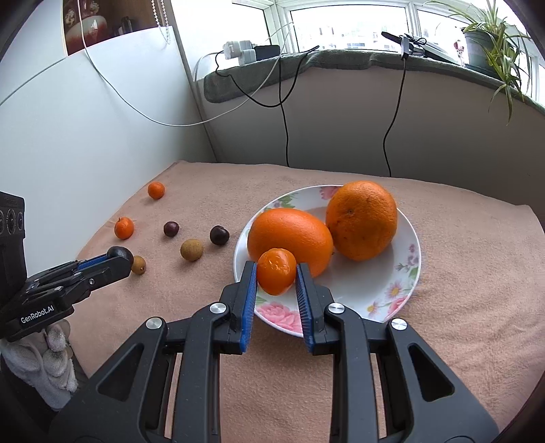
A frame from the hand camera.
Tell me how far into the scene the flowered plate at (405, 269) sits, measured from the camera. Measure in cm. 15.4
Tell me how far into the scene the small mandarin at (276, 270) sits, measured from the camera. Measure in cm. 11.2
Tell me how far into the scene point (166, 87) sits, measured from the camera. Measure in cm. 41.3
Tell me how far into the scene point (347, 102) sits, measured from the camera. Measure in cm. 35.2
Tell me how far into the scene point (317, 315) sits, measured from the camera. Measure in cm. 7.4
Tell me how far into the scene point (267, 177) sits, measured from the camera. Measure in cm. 34.6
